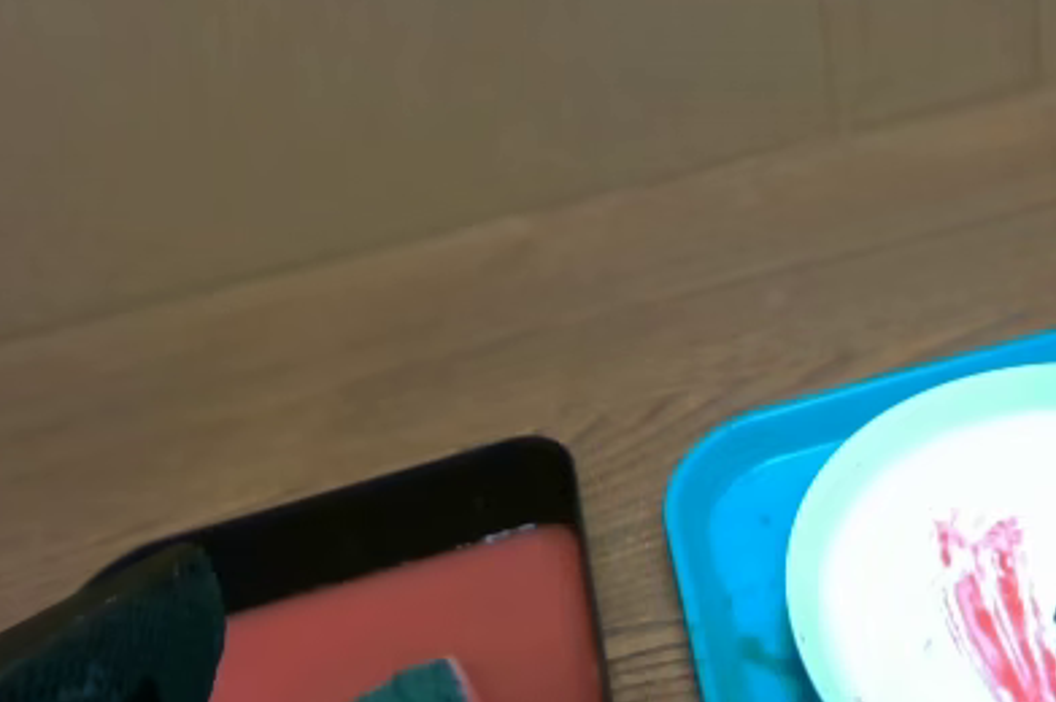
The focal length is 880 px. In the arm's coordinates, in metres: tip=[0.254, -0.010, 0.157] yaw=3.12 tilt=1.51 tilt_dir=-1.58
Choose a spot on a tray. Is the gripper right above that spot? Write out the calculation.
Tray: pixel (744, 473)
Spot straight below the gripper: below the picture
Error right in the picture ≈ 0.005 m
Error up in the picture ≈ 0.195 m
Picture right, in the arm's axes = (cos(yaw), sin(yaw)) = (cos(3.12), sin(3.12)) = (-1.000, 0.022)
Picture up, in the arm's axes = (-sin(yaw), cos(yaw)) = (-0.022, -1.000)
Move = error right · picture right + error up · picture up = 0.005 · (-1.000, 0.022) + 0.195 · (-0.022, -1.000) = (-0.009, -0.195) m
Goal = tip + move = (0.254, -0.010) + (-0.009, -0.195) = (0.245, -0.205) m
Distance to move = √((-0.009)² + (-0.195)²) = 0.195 m
Lined up (within 0.02 m)? 0.195 ≥ 0.02, so no
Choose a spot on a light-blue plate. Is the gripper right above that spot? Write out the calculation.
Light-blue plate: pixel (1038, 468)
Spot straight below the gripper: below the picture
Error right in the picture ≈ 0.108 m
Error up in the picture ≈ 0.170 m
Picture right, in the arm's axes = (cos(yaw), sin(yaw)) = (cos(3.12), sin(3.12)) = (-1.000, 0.022)
Picture up, in the arm's axes = (-sin(yaw), cos(yaw)) = (-0.022, -1.000)
Move = error right · picture right + error up · picture up = 0.108 · (-1.000, 0.022) + 0.170 · (-0.022, -1.000) = (-0.112, -0.168) m
Goal = tip + move = (0.254, -0.010) + (-0.112, -0.168) = (0.142, -0.178) m
Distance to move = √((-0.112)² + (-0.168)²) = 0.202 m
Lined up (within 0.02 m)? 0.202 ≥ 0.02, so no
